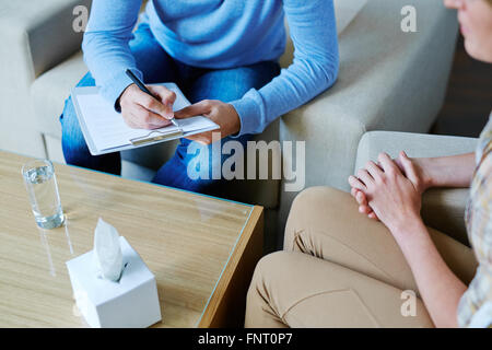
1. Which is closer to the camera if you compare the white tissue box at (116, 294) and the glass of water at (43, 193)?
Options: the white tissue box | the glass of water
the white tissue box
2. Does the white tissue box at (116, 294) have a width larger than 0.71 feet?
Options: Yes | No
No
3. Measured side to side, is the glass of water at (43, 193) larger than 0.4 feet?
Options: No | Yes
No
